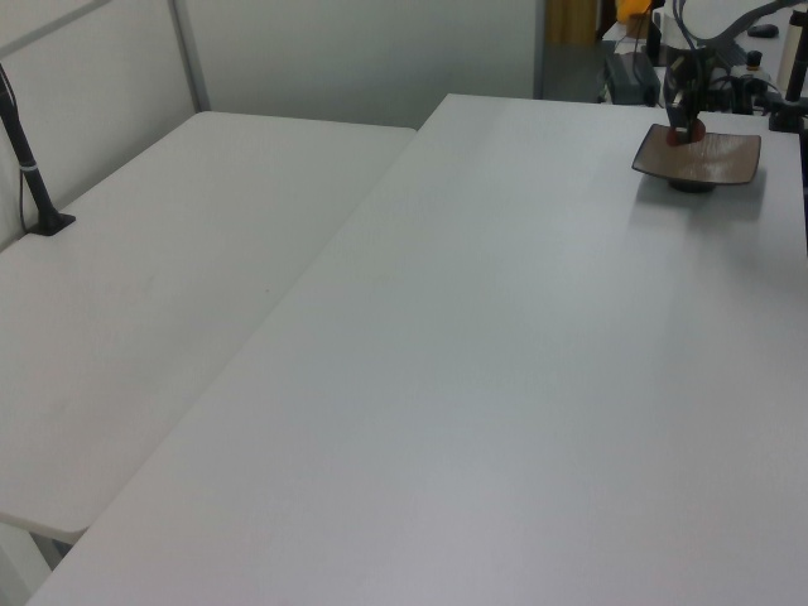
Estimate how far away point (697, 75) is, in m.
1.237
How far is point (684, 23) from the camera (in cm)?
108.1
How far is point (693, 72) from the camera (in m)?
1.235
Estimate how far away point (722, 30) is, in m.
1.053
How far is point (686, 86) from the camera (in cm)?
125.4
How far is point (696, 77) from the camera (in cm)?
124.1
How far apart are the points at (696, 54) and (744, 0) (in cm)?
20.6
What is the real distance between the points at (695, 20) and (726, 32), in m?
0.045
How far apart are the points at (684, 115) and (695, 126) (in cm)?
8.7
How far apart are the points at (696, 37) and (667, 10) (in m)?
0.141
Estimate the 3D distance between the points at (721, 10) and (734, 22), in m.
0.023
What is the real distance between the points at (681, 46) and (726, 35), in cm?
15.2
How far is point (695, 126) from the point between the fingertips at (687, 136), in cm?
2.1
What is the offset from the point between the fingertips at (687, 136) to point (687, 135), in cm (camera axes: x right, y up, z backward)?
-0.9, -0.3, 2.4
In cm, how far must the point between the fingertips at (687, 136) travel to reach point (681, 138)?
2.7
